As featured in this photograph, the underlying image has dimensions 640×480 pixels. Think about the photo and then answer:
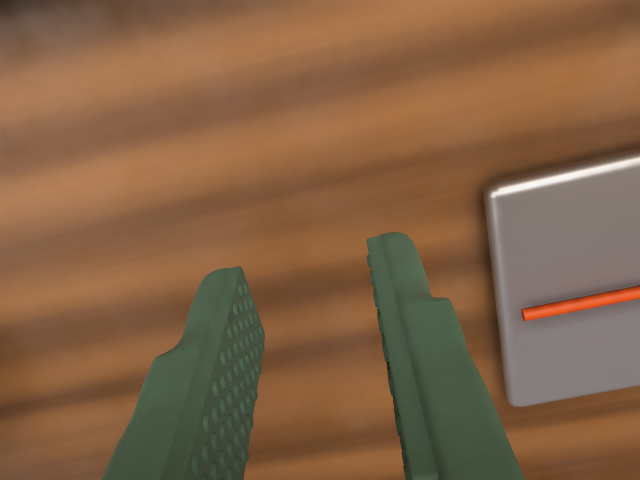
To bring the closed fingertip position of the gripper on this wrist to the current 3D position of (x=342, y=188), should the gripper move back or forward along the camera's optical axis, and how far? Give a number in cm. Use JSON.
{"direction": "forward", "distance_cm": 9.2}

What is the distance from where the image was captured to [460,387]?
2.99 inches

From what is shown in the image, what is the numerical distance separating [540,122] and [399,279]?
0.154 metres

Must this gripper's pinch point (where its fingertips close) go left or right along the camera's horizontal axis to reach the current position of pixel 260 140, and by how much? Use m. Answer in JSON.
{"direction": "left", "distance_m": 0.024}

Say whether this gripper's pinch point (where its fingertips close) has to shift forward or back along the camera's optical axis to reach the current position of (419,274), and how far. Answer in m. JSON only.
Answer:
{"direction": "back", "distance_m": 0.038}

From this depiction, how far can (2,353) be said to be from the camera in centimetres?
27.6

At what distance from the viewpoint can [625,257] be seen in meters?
0.241

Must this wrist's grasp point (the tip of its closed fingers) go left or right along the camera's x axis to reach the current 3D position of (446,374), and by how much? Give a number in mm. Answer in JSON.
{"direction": "right", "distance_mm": 20}

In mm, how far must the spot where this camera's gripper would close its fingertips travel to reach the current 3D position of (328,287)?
116

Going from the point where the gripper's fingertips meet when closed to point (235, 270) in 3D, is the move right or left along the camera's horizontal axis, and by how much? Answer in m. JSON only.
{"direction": "left", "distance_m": 0.019}

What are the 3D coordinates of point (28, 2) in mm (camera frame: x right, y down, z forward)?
(-112, -91, 204)

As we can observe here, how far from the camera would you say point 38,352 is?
276 mm

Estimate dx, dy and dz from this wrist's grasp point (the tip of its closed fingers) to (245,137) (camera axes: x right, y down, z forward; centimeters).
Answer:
(-3.0, -5.1, 8.2)

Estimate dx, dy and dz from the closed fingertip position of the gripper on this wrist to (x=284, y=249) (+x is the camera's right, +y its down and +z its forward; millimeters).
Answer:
(-15, -2, 105)

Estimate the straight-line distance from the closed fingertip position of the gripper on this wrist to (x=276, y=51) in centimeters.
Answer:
10.7

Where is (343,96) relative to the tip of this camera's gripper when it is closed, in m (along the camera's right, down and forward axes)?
(0.011, -0.066, 0.075)

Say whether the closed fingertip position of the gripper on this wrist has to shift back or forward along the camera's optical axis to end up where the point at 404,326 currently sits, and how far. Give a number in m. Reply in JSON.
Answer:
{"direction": "back", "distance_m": 0.054}

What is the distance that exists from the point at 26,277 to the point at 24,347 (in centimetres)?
4.3

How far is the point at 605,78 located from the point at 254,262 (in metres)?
0.171

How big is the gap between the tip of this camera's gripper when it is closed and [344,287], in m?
0.116
